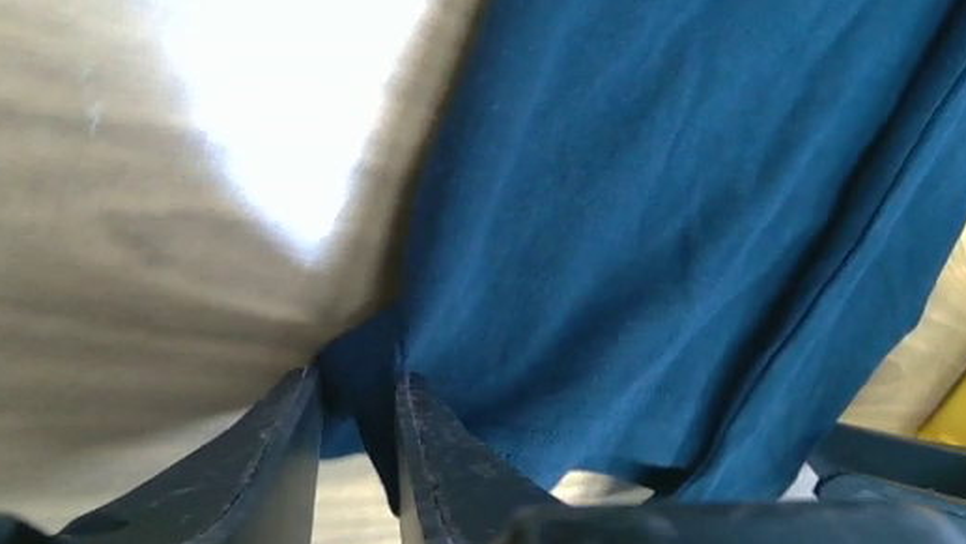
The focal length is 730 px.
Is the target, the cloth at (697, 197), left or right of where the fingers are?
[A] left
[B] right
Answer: [B] right
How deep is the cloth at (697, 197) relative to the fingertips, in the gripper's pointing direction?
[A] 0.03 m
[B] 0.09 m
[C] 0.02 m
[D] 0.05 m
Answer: [D] 0.05 m
